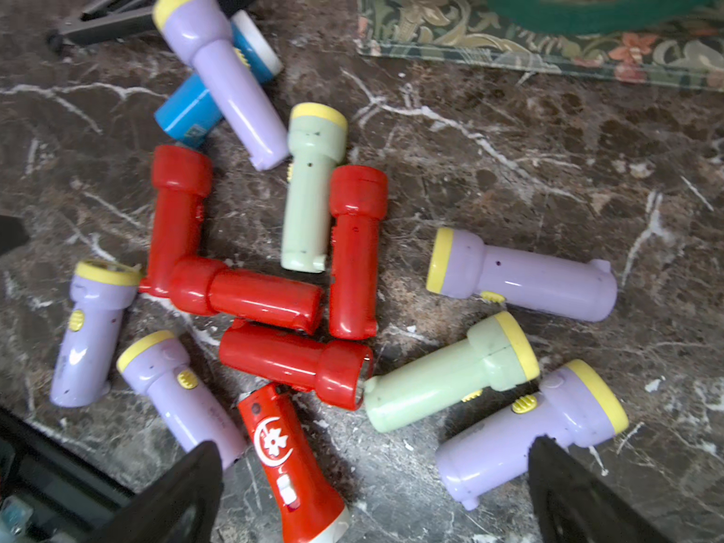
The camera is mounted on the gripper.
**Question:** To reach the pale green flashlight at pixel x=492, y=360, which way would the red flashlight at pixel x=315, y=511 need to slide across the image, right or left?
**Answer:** Right

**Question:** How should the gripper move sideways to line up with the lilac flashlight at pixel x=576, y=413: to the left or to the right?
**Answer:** Right

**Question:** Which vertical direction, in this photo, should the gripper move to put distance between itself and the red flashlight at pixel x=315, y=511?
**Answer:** Up

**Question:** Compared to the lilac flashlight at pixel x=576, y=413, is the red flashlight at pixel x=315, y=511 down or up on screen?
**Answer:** Down

